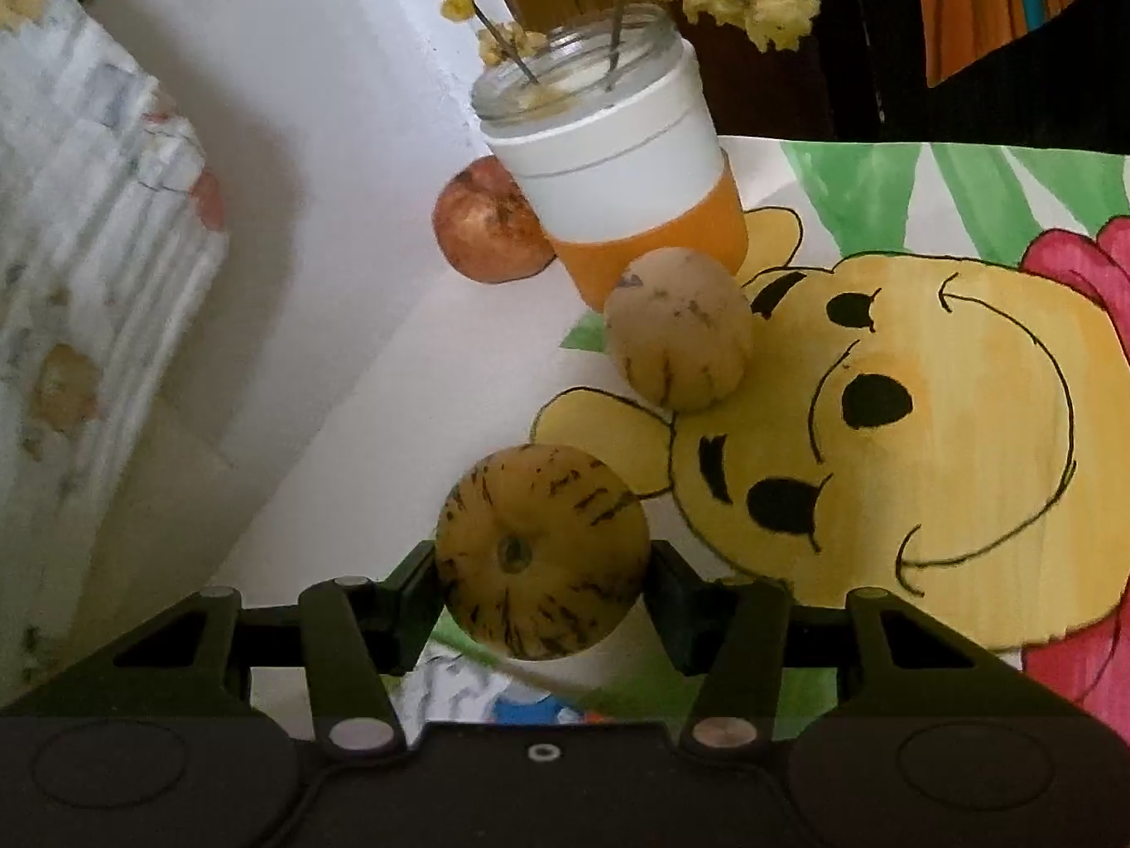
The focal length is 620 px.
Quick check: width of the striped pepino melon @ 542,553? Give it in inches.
Roughly 1.8 inches

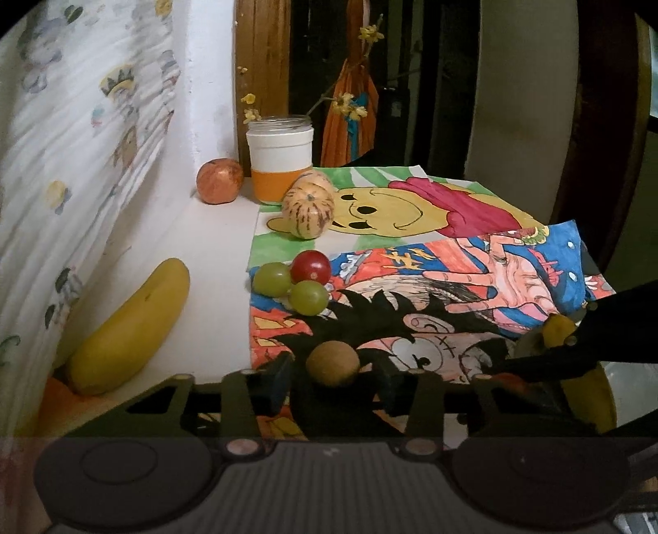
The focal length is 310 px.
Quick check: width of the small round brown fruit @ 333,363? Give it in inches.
Roughly 1.0 inches

